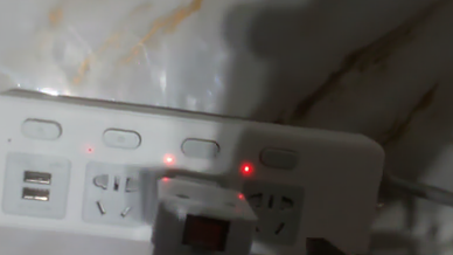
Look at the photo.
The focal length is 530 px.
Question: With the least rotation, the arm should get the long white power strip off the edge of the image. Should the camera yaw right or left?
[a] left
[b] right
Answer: b

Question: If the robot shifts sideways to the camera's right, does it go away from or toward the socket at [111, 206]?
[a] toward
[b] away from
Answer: b

